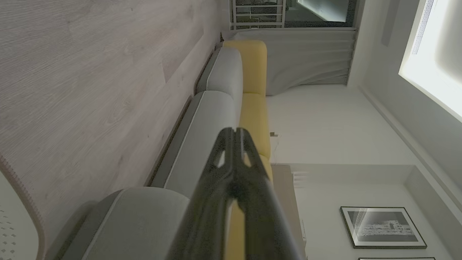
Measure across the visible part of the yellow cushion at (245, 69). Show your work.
Physical span ≈ 65.8 cm
Endpoints: (245, 40), (245, 92)
Apparent span = 92 - 40 = 52 px
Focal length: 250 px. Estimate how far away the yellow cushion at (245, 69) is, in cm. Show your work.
Distance = focal length · physical span / apparent span = 250 · 65.8 / 52 = 316.3 cm
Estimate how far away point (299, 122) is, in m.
3.221
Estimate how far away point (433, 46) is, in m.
2.962
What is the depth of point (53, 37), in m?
0.607
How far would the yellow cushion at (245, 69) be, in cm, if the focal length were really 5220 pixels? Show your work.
Distance = focal length · physical span / apparent span = 5220 · 65.8 / 52 = 6605.3 cm
